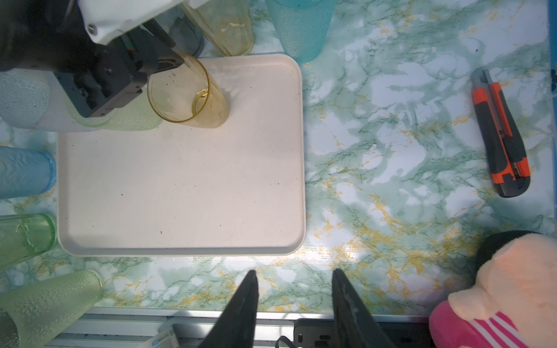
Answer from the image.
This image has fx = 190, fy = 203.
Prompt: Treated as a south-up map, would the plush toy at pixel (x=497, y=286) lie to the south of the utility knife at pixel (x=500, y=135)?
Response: no

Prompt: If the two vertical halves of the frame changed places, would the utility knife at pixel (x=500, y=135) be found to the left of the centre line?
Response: yes

